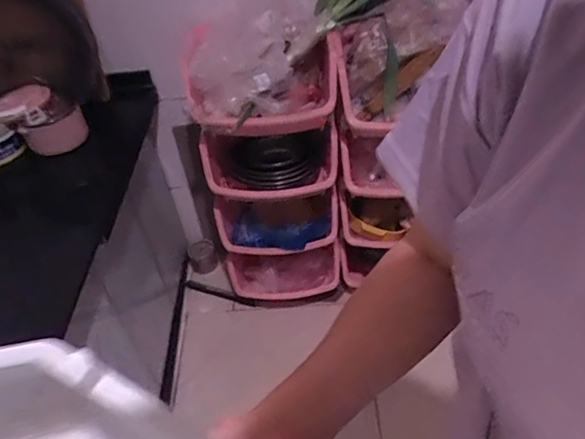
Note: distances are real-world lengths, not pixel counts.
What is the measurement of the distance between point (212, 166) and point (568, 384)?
111.5cm

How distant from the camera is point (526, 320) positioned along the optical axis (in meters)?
0.250

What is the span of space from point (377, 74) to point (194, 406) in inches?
44.28

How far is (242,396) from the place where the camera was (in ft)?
5.308

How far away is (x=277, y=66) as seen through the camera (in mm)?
1106

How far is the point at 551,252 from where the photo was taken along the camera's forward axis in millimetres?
230

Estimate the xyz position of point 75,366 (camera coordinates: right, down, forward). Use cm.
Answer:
(-9.9, 6.7, 21.4)

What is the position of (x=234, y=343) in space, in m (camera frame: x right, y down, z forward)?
(-0.198, 0.428, 1.627)

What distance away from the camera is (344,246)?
4.965ft

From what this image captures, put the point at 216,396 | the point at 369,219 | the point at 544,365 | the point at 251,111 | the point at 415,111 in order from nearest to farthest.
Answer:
the point at 544,365
the point at 415,111
the point at 251,111
the point at 369,219
the point at 216,396

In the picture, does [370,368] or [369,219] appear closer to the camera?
[370,368]

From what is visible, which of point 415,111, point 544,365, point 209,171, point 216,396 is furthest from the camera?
point 216,396

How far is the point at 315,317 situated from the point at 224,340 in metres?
0.359

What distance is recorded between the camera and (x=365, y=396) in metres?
0.393

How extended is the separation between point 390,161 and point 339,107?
0.824 metres

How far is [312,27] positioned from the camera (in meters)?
1.156

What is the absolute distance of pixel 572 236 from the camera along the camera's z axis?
0.219 metres

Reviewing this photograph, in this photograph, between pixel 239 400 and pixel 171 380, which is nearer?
pixel 171 380

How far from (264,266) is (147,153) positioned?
527mm

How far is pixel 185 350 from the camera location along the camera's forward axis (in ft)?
4.933

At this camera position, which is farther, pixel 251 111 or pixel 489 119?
pixel 251 111

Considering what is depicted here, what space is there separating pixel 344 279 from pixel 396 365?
1.200 metres

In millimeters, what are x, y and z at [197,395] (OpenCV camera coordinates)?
(-303, 559, 1508)
